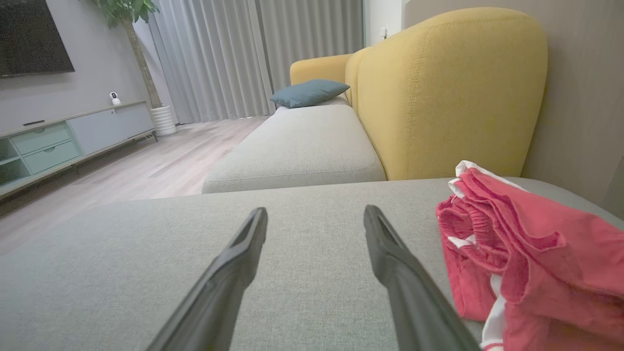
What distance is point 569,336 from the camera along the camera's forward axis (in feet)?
0.542

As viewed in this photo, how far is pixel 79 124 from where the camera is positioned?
2.003m

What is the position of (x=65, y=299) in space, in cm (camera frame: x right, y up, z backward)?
(-31.7, -13.4, -29.1)

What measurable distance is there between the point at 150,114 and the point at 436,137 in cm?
336.3

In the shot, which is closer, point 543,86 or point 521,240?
point 521,240

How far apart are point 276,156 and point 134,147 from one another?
294.7 centimetres

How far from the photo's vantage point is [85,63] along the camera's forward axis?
7.791ft

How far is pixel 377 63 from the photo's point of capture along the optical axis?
33.76 inches

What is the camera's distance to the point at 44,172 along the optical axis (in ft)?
5.690

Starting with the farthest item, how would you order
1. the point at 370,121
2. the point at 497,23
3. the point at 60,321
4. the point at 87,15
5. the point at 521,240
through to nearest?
the point at 87,15 → the point at 370,121 → the point at 497,23 → the point at 60,321 → the point at 521,240

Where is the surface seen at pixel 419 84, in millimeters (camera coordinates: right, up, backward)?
(230, 236, -507)

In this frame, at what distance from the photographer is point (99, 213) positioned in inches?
20.55

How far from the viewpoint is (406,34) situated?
59.8 cm

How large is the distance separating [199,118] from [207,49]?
1028 millimetres

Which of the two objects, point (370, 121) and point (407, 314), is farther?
point (370, 121)

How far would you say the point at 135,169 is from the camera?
204.5 cm

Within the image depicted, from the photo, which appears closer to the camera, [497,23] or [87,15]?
[497,23]

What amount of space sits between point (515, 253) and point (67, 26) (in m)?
3.686

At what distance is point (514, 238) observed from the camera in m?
0.176

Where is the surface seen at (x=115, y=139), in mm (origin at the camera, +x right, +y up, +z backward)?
(-1989, 561, -2372)

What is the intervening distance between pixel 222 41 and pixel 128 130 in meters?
1.834

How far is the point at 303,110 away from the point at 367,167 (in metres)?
0.905

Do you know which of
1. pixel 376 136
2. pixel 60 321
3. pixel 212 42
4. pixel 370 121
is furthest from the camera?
pixel 212 42
